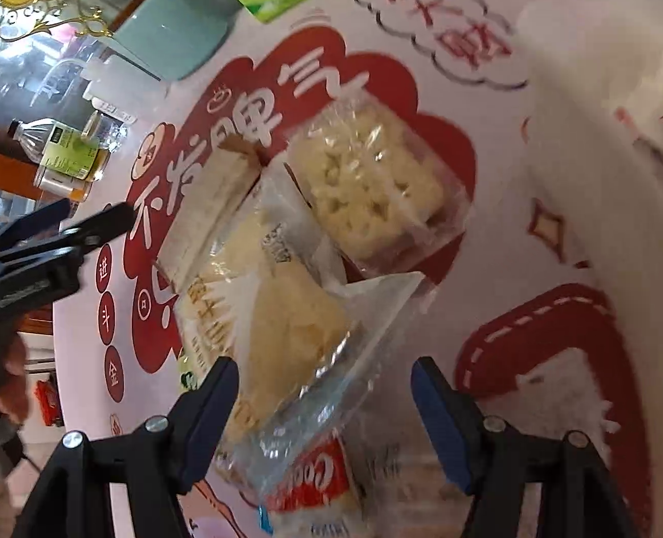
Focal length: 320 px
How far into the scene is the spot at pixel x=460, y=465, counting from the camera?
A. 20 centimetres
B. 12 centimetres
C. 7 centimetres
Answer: C.
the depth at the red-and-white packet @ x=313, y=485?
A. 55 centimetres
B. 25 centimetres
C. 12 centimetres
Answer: C.
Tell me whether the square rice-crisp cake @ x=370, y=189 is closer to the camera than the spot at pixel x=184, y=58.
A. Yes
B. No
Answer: A.
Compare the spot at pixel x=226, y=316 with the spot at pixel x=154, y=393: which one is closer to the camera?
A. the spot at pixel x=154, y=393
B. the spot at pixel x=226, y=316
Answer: B.
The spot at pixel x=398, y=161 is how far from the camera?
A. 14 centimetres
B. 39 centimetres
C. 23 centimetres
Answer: A.
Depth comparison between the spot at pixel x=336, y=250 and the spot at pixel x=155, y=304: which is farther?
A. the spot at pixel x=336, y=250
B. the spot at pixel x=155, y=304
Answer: B.
